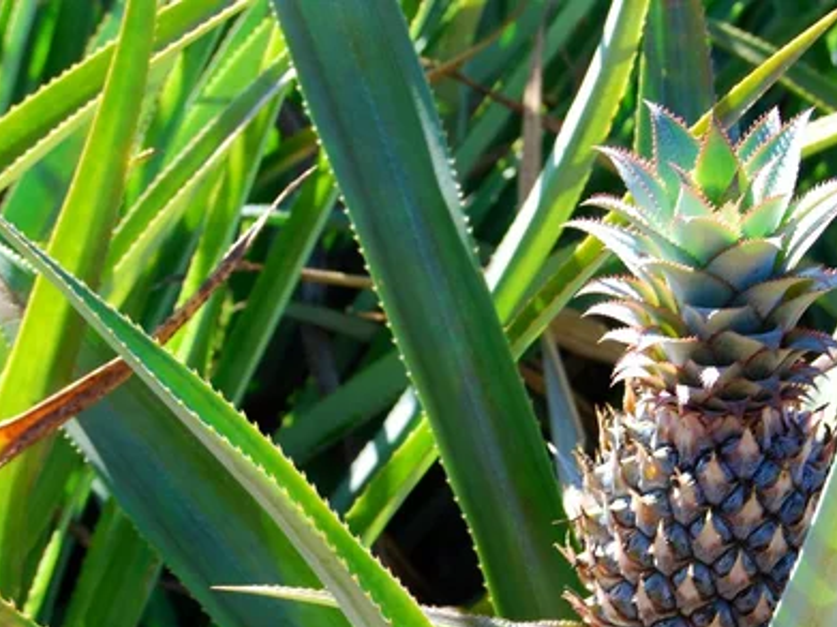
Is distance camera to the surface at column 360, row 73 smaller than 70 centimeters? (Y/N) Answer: N
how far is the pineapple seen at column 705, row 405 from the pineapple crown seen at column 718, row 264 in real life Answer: 6.5 centimeters
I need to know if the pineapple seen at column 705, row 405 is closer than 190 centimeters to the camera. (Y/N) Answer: Y
